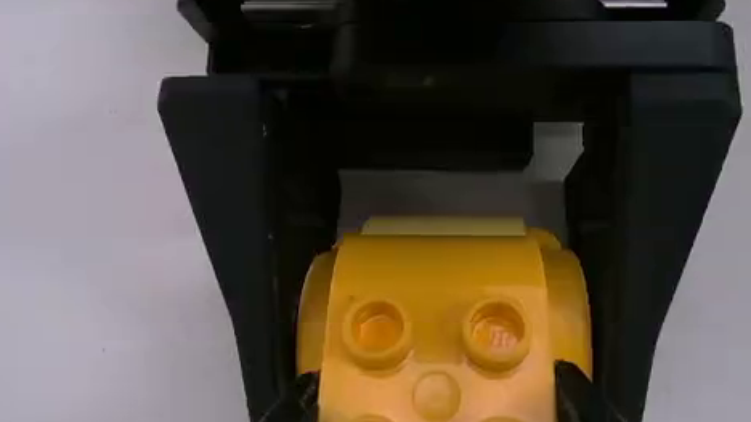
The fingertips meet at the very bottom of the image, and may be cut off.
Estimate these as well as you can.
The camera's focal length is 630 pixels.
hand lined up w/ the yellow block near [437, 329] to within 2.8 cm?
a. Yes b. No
a. Yes
